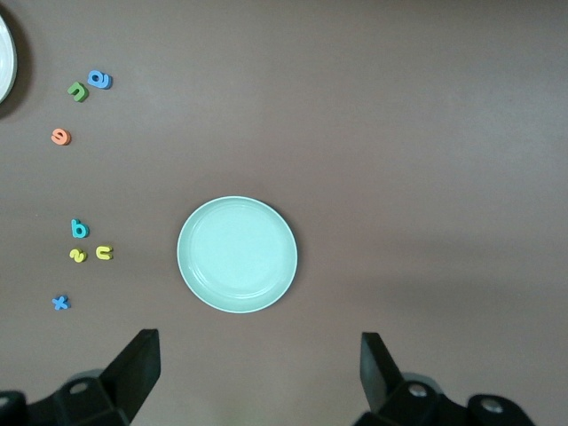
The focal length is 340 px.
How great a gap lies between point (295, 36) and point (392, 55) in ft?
0.490

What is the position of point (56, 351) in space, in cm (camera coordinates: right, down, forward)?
(-43.6, 26.1, 64.5)

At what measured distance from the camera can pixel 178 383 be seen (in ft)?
2.107

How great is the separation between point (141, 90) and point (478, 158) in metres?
0.547

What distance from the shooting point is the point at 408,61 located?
20.36 inches

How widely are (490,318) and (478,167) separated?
0.849ft

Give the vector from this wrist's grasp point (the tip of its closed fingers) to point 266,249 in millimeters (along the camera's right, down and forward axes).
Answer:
(-22, 0, 413)

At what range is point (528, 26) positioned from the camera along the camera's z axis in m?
0.499

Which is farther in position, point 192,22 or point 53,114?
point 53,114

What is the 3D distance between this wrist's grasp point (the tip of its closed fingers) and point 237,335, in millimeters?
486

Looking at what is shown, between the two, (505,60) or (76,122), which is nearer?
(505,60)

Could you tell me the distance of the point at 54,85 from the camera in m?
0.555

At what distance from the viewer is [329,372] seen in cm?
61.8

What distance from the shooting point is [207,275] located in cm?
59.2

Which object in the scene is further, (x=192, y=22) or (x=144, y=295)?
(x=144, y=295)

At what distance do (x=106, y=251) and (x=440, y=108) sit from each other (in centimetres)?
60.0

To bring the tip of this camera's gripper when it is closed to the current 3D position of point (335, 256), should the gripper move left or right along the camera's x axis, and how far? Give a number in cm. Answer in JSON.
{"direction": "right", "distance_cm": 9.4}

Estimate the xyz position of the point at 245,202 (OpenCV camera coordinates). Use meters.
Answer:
(-0.066, -0.019, 0.556)

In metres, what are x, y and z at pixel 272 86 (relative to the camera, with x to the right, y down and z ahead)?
(-0.022, -0.200, 0.535)

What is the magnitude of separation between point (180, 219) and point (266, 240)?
0.498 ft

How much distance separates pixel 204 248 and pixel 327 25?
404 mm

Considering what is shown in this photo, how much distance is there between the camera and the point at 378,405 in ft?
0.398

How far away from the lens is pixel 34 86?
1.828 ft

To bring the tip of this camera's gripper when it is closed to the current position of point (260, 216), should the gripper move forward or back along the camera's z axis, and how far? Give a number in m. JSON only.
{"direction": "forward", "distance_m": 0.400}

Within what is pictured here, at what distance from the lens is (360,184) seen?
554 mm
